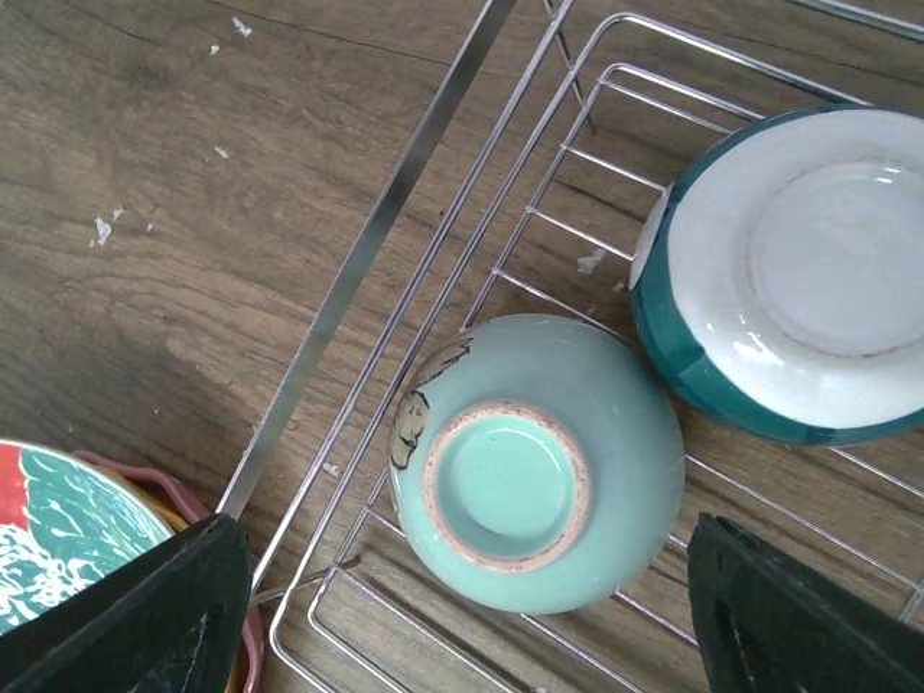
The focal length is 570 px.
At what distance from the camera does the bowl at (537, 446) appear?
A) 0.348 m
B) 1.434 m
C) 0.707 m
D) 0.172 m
D

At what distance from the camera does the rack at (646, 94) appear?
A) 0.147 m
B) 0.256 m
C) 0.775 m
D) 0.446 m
B

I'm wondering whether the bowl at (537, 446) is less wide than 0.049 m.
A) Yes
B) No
B

